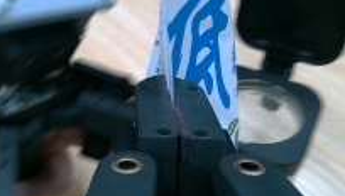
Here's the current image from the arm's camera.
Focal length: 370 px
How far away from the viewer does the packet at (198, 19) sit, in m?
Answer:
0.129 m
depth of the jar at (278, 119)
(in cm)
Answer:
25.4 cm
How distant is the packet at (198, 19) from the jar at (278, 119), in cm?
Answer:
14.5 cm
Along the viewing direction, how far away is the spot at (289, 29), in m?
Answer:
0.253 m
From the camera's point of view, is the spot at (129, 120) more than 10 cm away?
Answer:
Yep
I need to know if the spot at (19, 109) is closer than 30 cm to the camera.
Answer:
Yep
